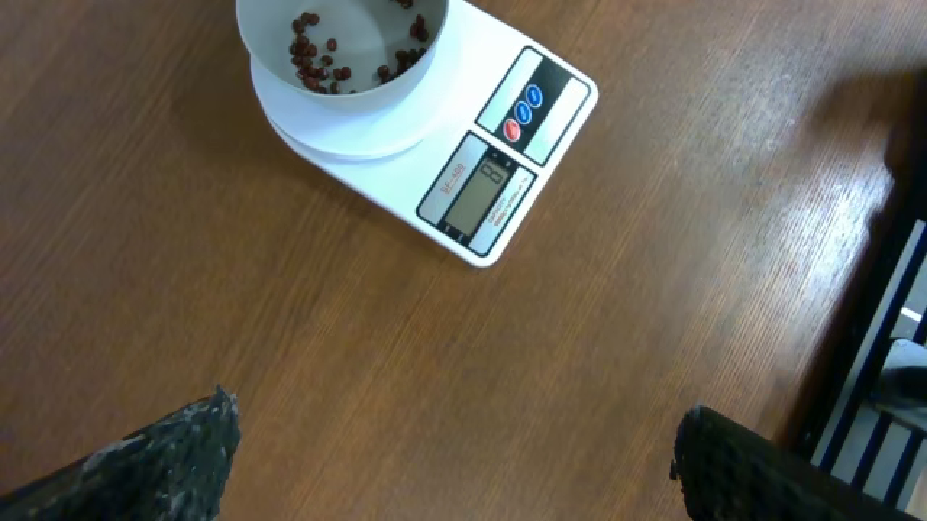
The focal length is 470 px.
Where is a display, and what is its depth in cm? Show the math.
Location: (478, 196)
Endpoints: (456, 229), (497, 166)
Apparent size = √((497 - 456)² + (229 - 166)²) = 75 px
Real size ≈ 5.1 cm
Depth = focal length × real size / apparent size = 470 × 5.1 / 75 = 32.0 cm
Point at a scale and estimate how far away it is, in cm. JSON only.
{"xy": [449, 157], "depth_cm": 31.2}
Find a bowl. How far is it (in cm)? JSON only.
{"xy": [368, 23], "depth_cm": 30.5}
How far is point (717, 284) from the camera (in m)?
0.320
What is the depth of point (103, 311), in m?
0.326
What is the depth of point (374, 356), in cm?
31.7
